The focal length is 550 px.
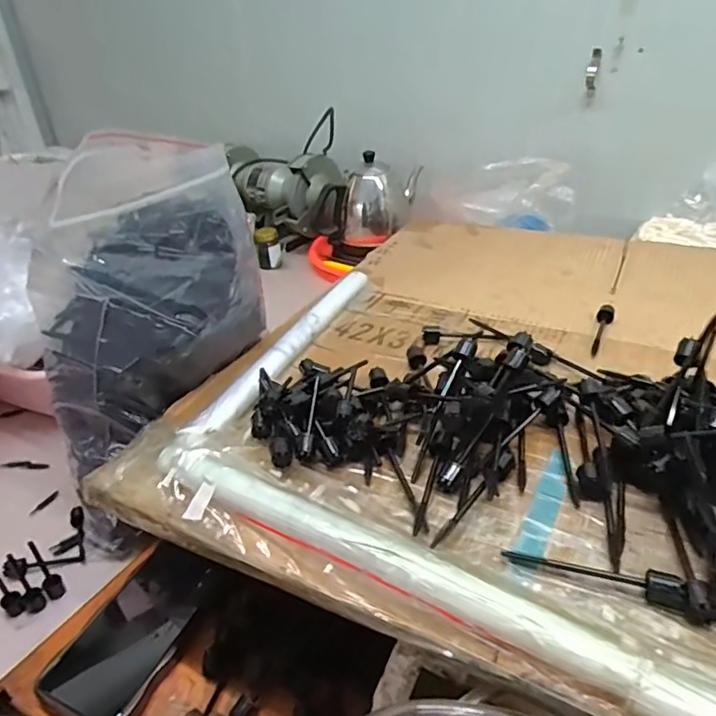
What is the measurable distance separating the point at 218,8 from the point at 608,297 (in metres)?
1.09

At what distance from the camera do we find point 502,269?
25.78 inches

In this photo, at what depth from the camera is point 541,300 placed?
584 millimetres

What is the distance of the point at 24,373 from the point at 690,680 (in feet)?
2.20

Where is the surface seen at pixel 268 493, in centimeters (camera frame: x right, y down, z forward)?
(-5.5, 8.4, 33.9)

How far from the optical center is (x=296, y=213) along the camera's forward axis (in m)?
1.00

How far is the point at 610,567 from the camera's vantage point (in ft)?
0.98

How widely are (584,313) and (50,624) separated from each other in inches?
21.74

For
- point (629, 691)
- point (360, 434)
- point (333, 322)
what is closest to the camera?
point (629, 691)

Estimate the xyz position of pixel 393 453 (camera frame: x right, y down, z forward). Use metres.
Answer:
(0.024, 0.065, 0.373)

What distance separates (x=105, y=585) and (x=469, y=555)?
0.33m

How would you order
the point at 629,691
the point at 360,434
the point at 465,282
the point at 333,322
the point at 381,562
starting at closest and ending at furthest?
the point at 629,691 → the point at 381,562 → the point at 360,434 → the point at 333,322 → the point at 465,282

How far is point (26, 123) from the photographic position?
1.49 meters

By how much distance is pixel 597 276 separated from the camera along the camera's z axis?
627mm

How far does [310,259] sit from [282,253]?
54 millimetres

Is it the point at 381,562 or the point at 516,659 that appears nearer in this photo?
the point at 516,659

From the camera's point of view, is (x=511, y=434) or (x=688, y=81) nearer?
(x=511, y=434)

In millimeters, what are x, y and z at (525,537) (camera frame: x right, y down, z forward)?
(96, 103, 318)

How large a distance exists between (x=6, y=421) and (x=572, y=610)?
679 millimetres

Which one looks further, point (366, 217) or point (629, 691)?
point (366, 217)

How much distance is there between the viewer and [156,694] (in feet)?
1.27

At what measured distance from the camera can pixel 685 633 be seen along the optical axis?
10.42 inches

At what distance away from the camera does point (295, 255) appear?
1.03 meters
